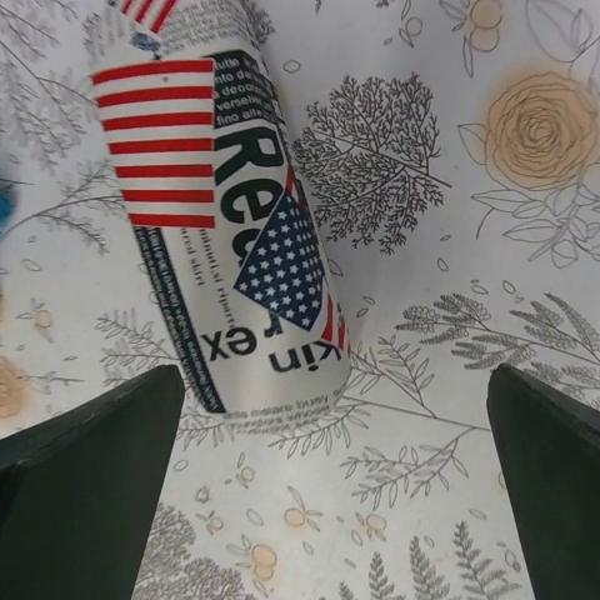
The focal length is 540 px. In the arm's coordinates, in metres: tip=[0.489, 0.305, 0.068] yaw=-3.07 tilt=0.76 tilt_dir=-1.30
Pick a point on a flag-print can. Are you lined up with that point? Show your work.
Flag-print can: at (225, 213)
Spot straight below the gripper: (352, 347)
Gap right in the picture: about -0.037 m
Gap up in the picture: about 0.045 m
Picture right, in the arm's axes = (cos(yaw), sin(yaw)) = (cos(-3.07), sin(-3.07)) = (-0.997, -0.072)
Picture up, in the arm's axes = (-sin(yaw), cos(yaw)) = (0.072, -0.997)
Move = gap right * picture right + gap up * picture up = -0.037 * (-0.997, -0.072) + 0.045 * (0.072, -0.997) = (0.040, -0.042) m
Goal = tip + move = (0.489, 0.305) + (0.040, -0.042) = (0.529, 0.263) m
Length of the move = sqrt(0.040^2 + (-0.042)^2) = 0.058 m
Lined up (within 0.02 m)? 0.058 >= 0.02, so no
